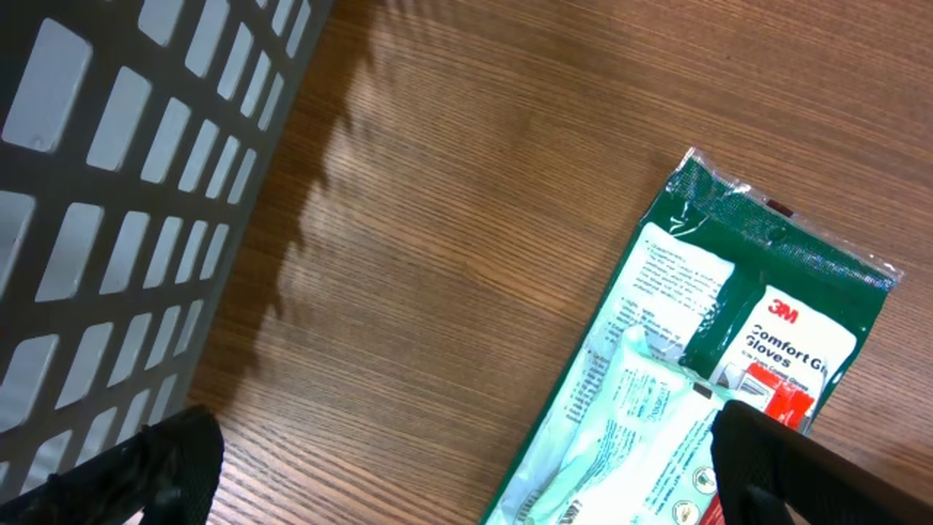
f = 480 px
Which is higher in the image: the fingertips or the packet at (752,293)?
the packet at (752,293)
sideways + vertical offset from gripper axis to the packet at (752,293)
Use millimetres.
right 154 mm / down 53 mm
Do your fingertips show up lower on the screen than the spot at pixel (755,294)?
yes
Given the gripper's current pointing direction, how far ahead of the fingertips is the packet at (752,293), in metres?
0.149 m
